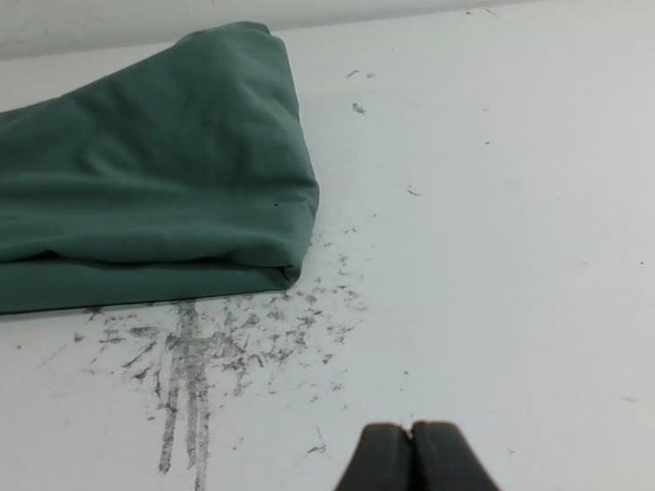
1. Find the distance between pixel 226,317 and the camera.
A: 39.4 centimeters
B: 18.4 centimeters
A: 39.4 centimeters
2. Estimate the distance that separates pixel 273,87 and pixel 451,270.
A: 16.6 centimeters
B: 6.5 centimeters
C: 10.4 centimeters
D: 26.6 centimeters
A: 16.6 centimeters
3. Could you estimate how far pixel 451,270 is from the camera?
A: 73.7 centimeters
B: 39.8 centimeters
B: 39.8 centimeters
4. Camera distance of pixel 382,193?
A: 24.5 centimeters
B: 47.2 centimeters
B: 47.2 centimeters
